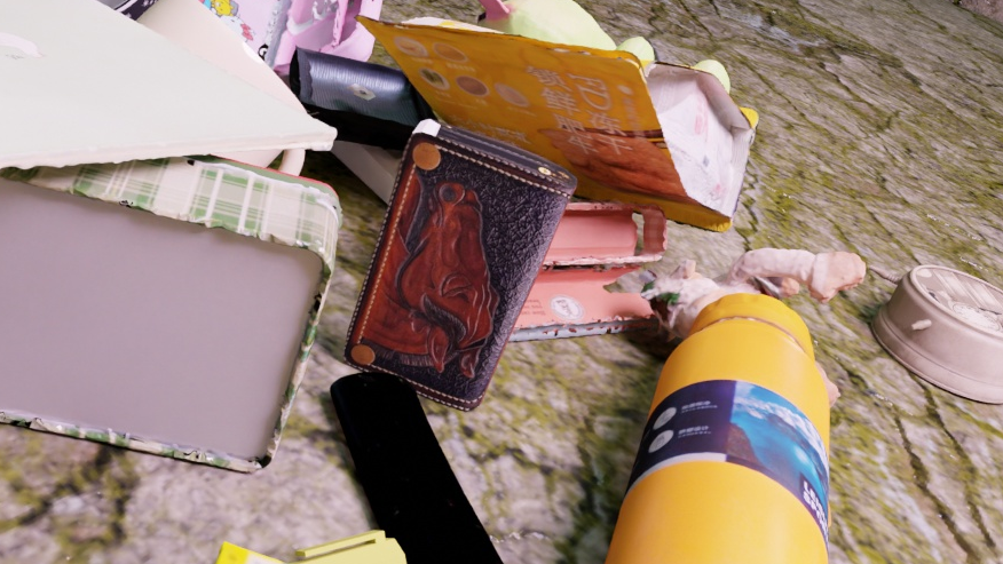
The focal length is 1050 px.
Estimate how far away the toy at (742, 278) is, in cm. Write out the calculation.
Endpoints: (651, 307), (858, 255)
Physical size ≈ 11.5 cm
Apparent size = √((858 - 651)² + (307 - 255)²) = 213 px
Distance = focal length · physical size / apparent size = 1050 · 11.5 / 213 = 56.7 cm
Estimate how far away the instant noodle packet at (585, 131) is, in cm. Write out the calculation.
Endpoints: (360, 21), (757, 121)
Physical size ≈ 23.2 cm
Apparent size = √((757 - 360)² + (121 - 21)²) = 409 px
Distance = focal length · physical size / apparent size = 1050 · 23.2 / 409 = 59.6 cm
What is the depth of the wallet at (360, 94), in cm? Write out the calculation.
Endpoints: (288, 83), (432, 113)
Physical size ≈ 9.4 cm
Apparent size = √((432 - 288)² + (113 - 83)²) = 147 px
Distance = focal length · physical size / apparent size = 1050 · 9.4 / 147 = 67.1 cm
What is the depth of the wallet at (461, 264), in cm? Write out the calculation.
Endpoints: (500, 141), (399, 377)
Physical size ≈ 11.4 cm
Apparent size = √((500 - 399)² + (377 - 141)²) = 257 px
Distance = focal length · physical size / apparent size = 1050 · 11.4 / 257 = 46.6 cm
